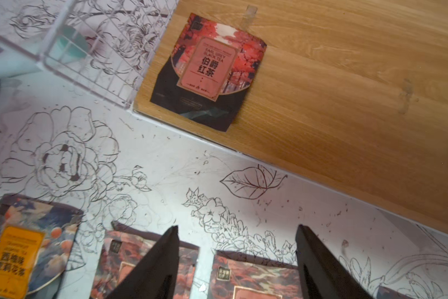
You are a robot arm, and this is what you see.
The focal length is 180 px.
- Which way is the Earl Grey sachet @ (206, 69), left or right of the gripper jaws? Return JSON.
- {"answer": "left"}
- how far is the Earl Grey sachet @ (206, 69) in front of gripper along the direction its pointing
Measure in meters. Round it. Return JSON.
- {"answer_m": 0.10}
